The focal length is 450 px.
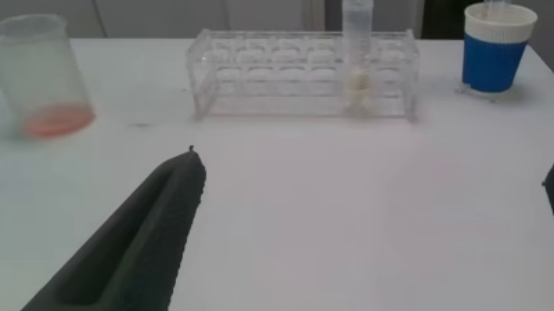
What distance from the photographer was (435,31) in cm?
244.0

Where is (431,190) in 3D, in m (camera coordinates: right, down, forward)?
(0.134, 0.030, 0.377)

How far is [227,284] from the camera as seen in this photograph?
12.39 inches

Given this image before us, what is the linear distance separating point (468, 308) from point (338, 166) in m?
0.181

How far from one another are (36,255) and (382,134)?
0.319m

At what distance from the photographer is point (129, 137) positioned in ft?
1.604

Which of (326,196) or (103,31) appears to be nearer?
(326,196)

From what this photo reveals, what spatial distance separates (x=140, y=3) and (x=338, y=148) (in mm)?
1194

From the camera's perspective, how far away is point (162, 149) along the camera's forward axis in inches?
18.34

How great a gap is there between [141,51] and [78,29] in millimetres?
948

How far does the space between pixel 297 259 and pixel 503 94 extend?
0.343 meters

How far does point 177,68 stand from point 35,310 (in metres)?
0.578

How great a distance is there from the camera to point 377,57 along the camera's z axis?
48.4 cm

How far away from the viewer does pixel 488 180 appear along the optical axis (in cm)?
38.0

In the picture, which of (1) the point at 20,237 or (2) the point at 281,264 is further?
(1) the point at 20,237

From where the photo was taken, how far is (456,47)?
63.2 centimetres

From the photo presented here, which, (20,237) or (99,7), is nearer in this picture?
(20,237)

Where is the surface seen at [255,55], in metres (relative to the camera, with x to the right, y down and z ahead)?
(-0.021, -0.109, 0.513)

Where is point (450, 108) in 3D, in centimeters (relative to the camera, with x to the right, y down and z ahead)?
(19.5, -5.3, 48.9)

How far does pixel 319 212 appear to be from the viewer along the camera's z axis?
36.7 centimetres

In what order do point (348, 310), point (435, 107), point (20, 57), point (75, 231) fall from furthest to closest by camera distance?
point (435, 107) > point (20, 57) > point (75, 231) > point (348, 310)

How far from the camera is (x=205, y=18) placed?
1446mm

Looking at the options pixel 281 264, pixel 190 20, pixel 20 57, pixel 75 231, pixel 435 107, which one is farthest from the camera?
pixel 190 20
